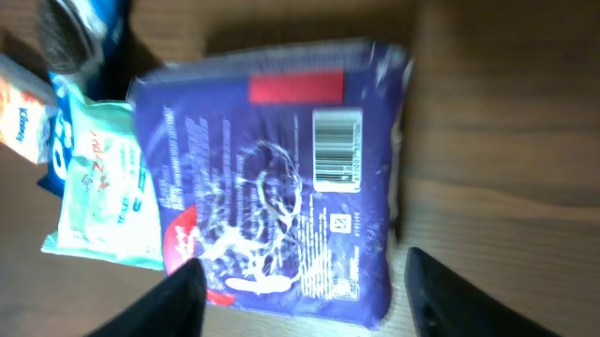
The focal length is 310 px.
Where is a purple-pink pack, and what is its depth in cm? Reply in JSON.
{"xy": [265, 130], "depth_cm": 12.4}
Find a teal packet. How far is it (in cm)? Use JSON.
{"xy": [109, 224], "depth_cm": 19.6}
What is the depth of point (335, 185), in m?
0.124
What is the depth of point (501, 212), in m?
0.161
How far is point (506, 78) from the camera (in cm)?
14.3
